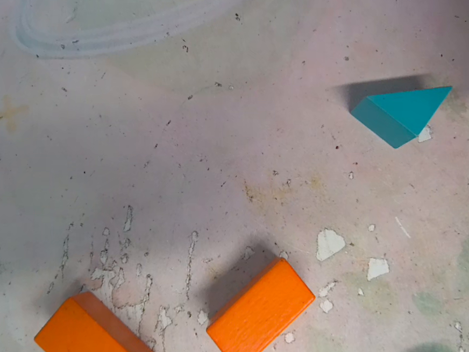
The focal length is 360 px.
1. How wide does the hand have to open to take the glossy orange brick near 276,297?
3.1 cm wide.
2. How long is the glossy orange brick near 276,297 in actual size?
It comes to about 5.8 cm.
